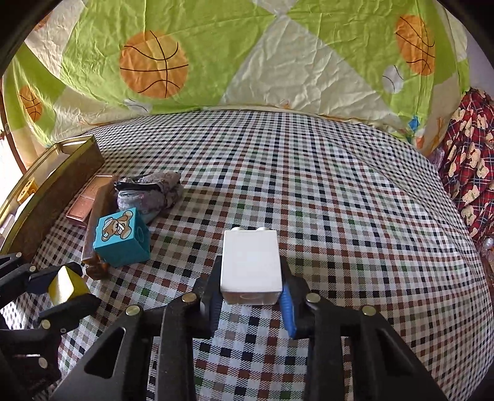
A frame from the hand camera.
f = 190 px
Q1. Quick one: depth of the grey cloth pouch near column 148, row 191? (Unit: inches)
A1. 6 in

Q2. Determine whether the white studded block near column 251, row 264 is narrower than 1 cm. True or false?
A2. false

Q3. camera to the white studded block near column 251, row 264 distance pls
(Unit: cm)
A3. 10 cm

